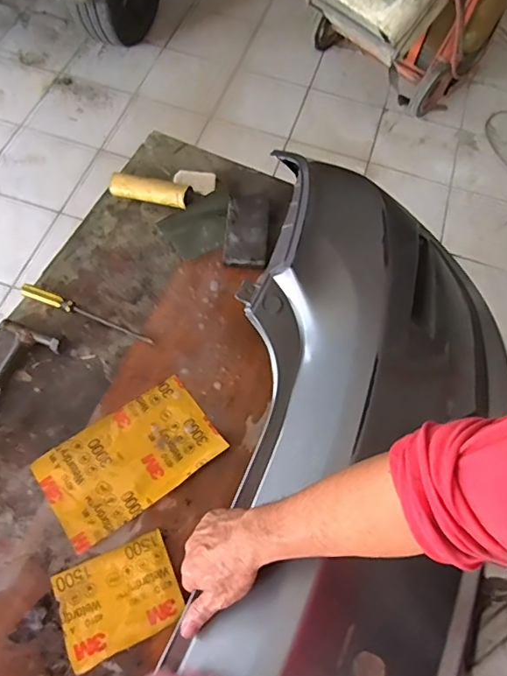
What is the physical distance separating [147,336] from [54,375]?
0.476 feet

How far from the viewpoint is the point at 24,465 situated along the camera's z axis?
26.19 inches

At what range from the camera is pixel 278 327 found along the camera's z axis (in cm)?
70.7

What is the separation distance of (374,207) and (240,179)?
0.810ft

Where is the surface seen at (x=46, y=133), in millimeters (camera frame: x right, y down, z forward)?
(-706, -697, 1694)

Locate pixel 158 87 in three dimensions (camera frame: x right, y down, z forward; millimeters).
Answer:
(-353, -923, 1843)

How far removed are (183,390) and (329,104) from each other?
4.941 feet

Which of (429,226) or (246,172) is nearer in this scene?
(246,172)

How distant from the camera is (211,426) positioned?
701 millimetres

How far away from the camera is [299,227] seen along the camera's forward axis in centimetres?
76.3

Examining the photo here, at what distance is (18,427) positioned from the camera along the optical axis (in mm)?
688

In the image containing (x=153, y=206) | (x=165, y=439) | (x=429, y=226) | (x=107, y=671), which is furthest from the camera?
(x=429, y=226)

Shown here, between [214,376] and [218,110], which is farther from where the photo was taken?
[218,110]

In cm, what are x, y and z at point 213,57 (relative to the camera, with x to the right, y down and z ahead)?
(-15.5, -107.1, 192.0)

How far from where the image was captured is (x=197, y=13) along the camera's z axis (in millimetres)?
2063

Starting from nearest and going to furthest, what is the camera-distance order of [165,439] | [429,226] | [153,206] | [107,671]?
[107,671] < [165,439] < [153,206] < [429,226]

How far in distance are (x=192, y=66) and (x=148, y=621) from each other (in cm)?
189.1

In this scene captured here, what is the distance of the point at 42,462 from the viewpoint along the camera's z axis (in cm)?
65.6

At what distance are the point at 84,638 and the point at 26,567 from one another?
0.110 m

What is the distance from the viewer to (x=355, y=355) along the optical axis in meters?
0.659

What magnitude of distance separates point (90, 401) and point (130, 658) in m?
0.325

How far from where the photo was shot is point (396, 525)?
1.264 feet
